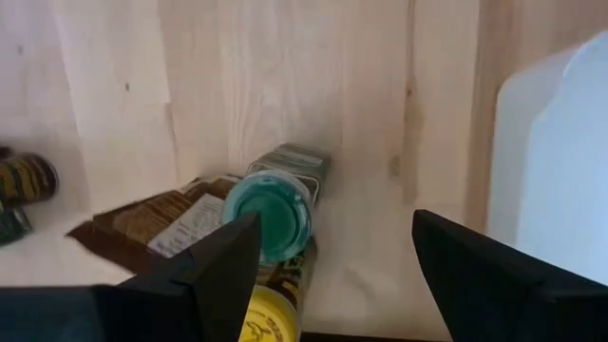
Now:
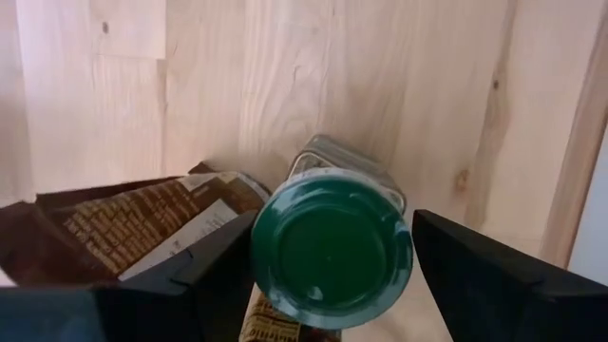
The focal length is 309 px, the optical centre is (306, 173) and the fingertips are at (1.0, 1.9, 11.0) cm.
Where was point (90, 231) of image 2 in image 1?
[125, 226]
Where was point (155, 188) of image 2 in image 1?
[160, 198]
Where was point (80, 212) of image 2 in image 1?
[117, 219]
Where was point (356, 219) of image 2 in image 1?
[273, 198]
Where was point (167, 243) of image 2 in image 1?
[174, 224]
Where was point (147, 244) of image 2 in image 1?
[160, 227]
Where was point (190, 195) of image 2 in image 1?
[184, 196]
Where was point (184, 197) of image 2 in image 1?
[180, 197]
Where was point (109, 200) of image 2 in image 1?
[132, 210]
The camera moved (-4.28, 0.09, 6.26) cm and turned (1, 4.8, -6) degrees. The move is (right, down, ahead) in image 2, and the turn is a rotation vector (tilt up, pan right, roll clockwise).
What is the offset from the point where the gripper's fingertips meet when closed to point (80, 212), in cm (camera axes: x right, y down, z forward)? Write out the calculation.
Match in image 1: (117, 219)
Lens distortion: small
Without the rotation = (117, 219) rotated by (-1, -4.8, 6) degrees = (75, 205)
Parallax in y = 205 - 212 = -7 px, too small to triangulate
Depth by eye ≈ 9.4 cm
Right of the camera = (x - centre x) * depth / focal length = (80 - 306) * 9.4 / 309 = -6.9 cm
Down from the camera = (y - centre y) * depth / focal length = (212 - 173) * 9.4 / 309 = 1.2 cm
Offset = (right, down, depth) - fingertips = (-6.9, 1.2, 9.4) - (1.0, 1.9, 11.0) = (-7.9, -0.7, -1.6) cm
Between the fingers? no
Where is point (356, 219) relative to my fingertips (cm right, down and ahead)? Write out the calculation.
Match in image 1: (273, 198)
Lens distortion: small
Without the rotation = (273, 198) rotated by (-1, -4.8, 6) degrees = (244, 199)
Parallax in x = 244 - 356 = -112 px
Pixels from centre = 244 - 306 = -62 px
Depth = (focal length * move right - pixels from centre * move ahead) / parallax = (309 * (-4.28) - (-62) * 6.26) / (-112) = (-1322.52 - (-388.12)) / (-112) = -934.4 / (-112) = 8.3 cm
Right of the camera = (x - centre x) * depth / focal length = (356 - 306) * 8.3 / 309 = 1.3 cm
Down from the camera = (y - centre y) * depth / focal length = (219 - 173) * 8.3 / 309 = 1.2 cm
Offset = (right, down, depth) - fingertips = (1.3, 1.2, 8.3) - (1.0, 1.9, 11.0) = (0.3, -0.7, -2.7) cm
Between the fingers? maybe
